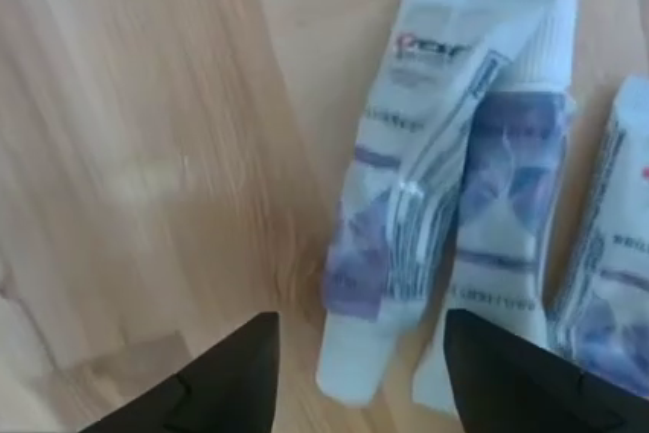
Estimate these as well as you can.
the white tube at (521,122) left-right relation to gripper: right
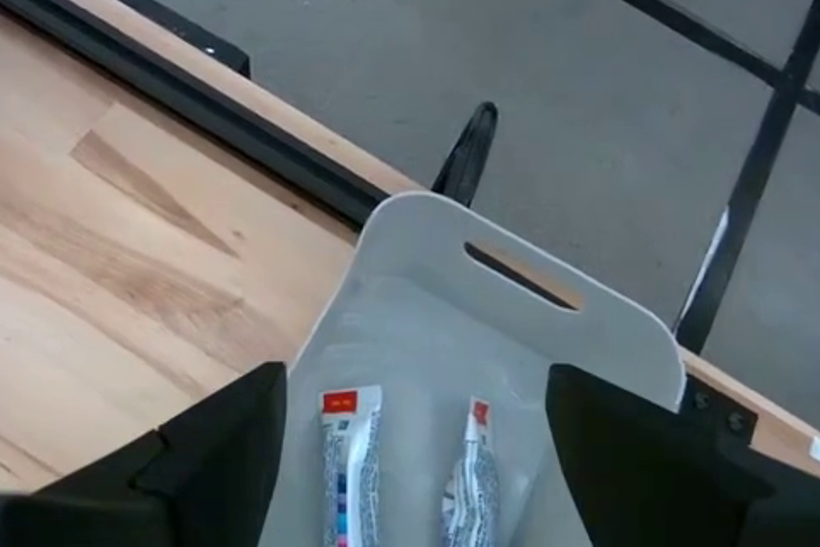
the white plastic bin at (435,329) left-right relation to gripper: right
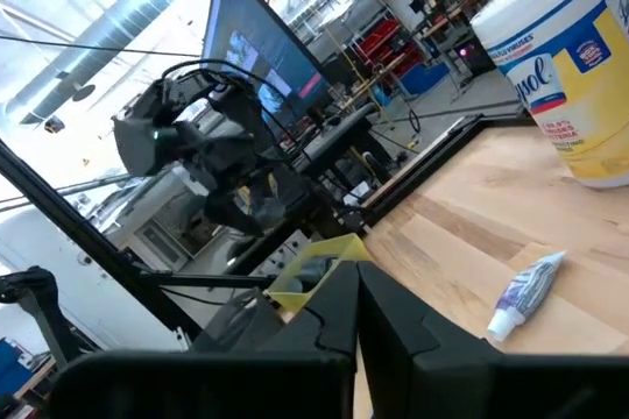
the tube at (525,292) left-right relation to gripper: right
